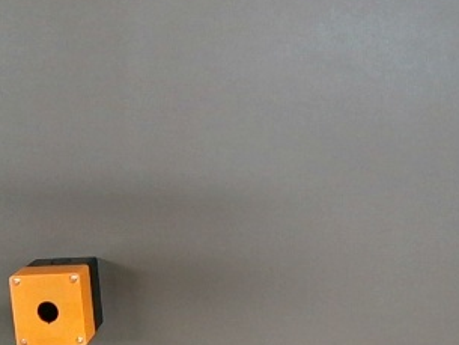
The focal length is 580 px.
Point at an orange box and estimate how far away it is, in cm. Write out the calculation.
Position in the image: (57, 309)
Endpoints: (12, 307), (98, 300)
Size in the image = sqrt((98 - 12)^2 + (307 - 300)^2) = 86 px
True size: about 8.4 cm
Depth = focal length * true size / size in the image = 580 * 8.4 / 86 = 56.7 cm
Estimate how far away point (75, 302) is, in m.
0.582
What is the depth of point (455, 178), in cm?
61.4
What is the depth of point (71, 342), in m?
0.587
